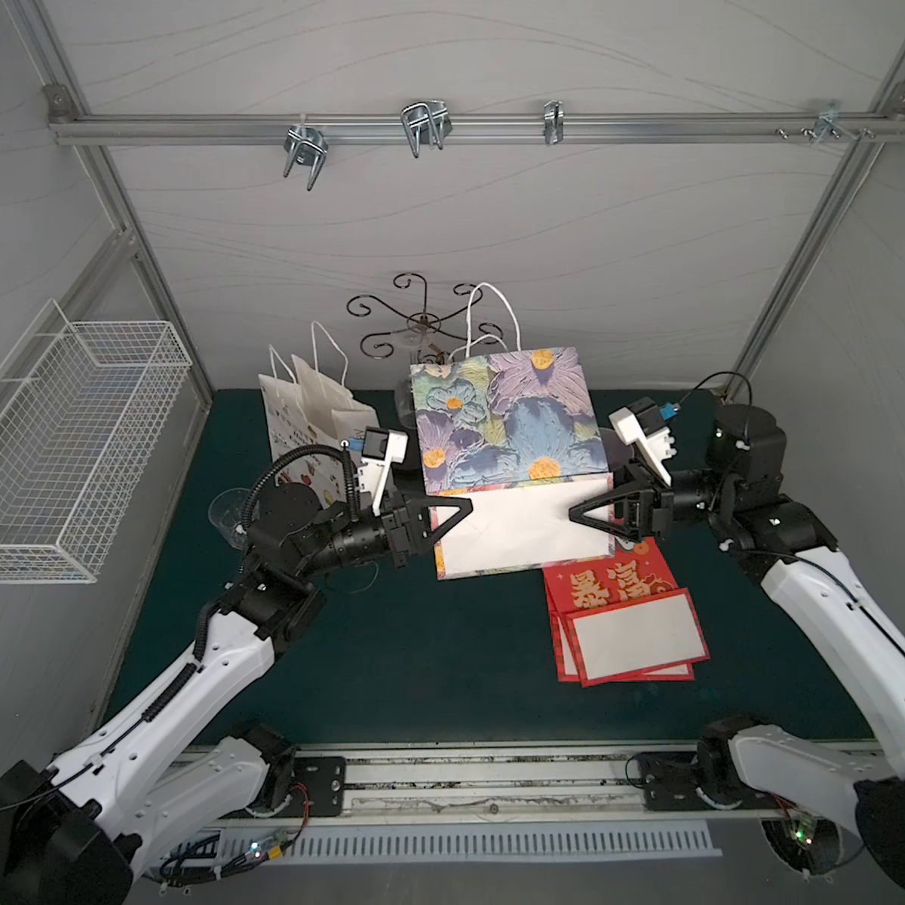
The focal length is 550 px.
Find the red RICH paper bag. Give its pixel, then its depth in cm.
(563, 634), 87.3 cm
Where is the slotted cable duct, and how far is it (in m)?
(238, 844), 0.712 m
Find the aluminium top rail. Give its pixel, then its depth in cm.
(463, 127), 80.2 cm
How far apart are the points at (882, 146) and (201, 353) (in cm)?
126.4
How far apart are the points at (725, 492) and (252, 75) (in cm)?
84.3
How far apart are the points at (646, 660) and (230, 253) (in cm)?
99.2
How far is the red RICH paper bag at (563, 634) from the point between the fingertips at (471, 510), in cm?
36.8
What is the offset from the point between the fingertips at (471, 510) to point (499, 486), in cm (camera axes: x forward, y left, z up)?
-0.3, -3.1, 2.8
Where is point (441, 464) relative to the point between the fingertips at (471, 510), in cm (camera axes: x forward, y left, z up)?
-0.2, 3.4, 5.3
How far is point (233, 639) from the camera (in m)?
0.511
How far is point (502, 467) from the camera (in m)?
0.626
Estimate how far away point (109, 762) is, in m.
0.420
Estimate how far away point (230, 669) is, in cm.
49.5
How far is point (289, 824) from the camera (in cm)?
72.0
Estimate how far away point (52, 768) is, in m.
0.413
